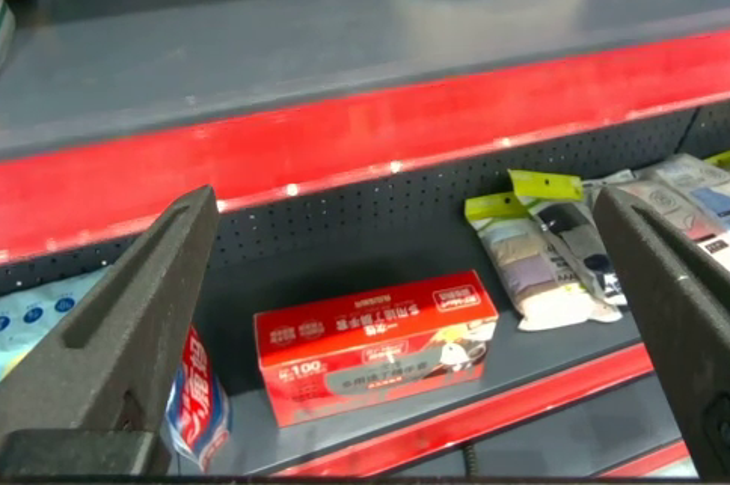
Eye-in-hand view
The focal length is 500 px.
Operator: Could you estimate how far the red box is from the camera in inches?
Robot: about 18.7 in
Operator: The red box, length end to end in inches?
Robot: about 9.3 in
